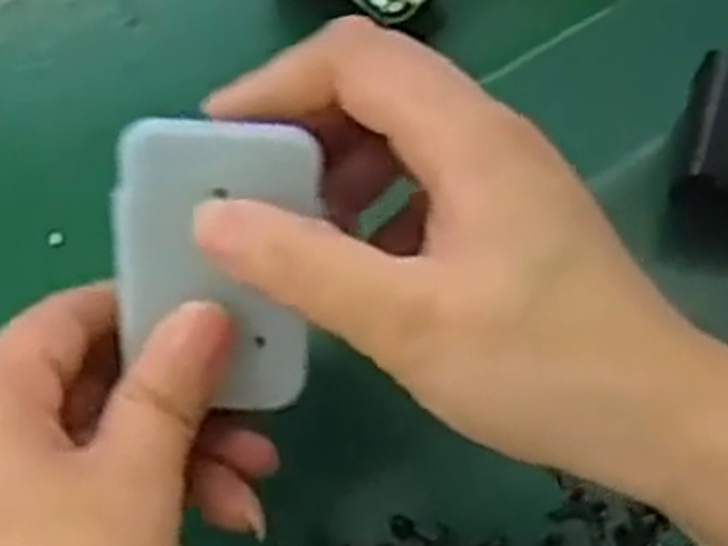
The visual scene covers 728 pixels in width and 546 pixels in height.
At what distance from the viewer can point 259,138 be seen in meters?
0.28

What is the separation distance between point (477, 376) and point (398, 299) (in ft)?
0.07

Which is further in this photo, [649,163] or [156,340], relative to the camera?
[649,163]

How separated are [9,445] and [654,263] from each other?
226 millimetres

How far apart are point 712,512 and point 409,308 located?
75 mm

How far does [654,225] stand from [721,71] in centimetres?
5.5

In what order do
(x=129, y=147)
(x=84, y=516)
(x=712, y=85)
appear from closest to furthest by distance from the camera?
(x=84, y=516) → (x=129, y=147) → (x=712, y=85)

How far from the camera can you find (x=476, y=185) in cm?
25.7

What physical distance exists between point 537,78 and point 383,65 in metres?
0.23

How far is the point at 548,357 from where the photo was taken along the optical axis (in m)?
0.25

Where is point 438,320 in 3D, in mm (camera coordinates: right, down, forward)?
(15, 10, 252)

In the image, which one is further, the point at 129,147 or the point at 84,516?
the point at 129,147

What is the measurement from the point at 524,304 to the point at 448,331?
17mm

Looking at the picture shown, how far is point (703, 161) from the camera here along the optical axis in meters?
0.37

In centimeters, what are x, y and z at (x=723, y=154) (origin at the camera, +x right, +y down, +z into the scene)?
(10.8, -3.6, 37.0)

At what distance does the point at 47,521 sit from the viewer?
24.0 centimetres

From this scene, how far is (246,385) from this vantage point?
0.30 meters

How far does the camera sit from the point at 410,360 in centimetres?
25.6

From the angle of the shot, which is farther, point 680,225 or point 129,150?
point 680,225

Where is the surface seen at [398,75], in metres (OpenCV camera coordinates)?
(0.007, -0.042, 0.267)

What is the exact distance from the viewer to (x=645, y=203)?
0.40 metres

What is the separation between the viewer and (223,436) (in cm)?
30.2

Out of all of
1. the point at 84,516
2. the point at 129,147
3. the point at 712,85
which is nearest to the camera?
the point at 84,516
